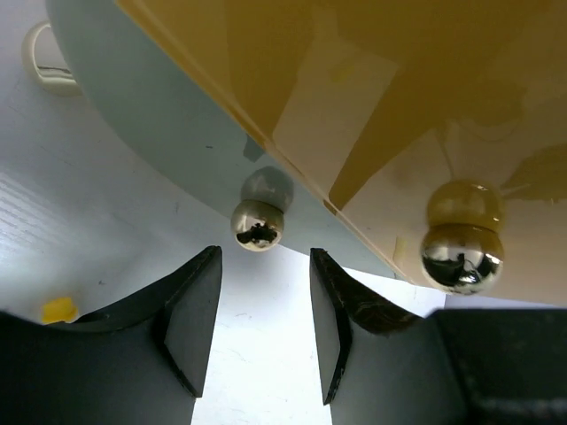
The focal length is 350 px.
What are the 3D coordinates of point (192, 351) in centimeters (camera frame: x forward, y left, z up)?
(10.4, 2.5, -4.1)

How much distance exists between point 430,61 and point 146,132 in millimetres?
89

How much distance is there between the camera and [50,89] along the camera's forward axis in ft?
0.430

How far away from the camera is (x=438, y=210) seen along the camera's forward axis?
0.102 metres

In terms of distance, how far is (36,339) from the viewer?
0.042m

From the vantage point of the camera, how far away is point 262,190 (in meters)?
0.130

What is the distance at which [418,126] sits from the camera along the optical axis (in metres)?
0.076

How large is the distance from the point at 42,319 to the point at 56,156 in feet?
0.212

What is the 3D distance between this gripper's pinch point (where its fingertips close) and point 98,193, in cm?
7.7

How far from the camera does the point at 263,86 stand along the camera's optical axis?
0.077 metres

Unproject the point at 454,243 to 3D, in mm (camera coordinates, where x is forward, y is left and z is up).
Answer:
(98, -50, -8)

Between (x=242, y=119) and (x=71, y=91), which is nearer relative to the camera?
(x=242, y=119)

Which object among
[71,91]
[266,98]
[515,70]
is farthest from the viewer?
[71,91]

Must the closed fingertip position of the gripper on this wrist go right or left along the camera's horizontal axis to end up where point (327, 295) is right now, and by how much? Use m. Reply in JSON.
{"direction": "right", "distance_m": 0.020}

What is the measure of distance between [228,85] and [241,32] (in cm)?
1.5

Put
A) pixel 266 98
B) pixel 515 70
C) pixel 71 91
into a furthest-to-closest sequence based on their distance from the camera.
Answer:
1. pixel 71 91
2. pixel 266 98
3. pixel 515 70

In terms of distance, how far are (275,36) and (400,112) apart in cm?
3.1

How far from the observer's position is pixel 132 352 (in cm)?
6.2

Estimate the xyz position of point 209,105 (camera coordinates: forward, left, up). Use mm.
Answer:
(91, 18, 29)

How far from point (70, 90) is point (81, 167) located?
0.100ft

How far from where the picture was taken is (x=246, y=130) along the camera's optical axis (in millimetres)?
95

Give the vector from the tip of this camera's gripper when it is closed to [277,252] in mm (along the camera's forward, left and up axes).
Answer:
(112, -6, -11)

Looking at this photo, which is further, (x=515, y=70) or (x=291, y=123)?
(x=291, y=123)

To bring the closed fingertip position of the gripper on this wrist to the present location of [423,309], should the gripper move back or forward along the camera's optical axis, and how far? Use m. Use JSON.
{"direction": "forward", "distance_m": 0.493}

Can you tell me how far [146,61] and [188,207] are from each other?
0.370 ft

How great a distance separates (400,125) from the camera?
0.077 meters

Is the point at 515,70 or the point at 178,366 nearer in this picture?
the point at 515,70
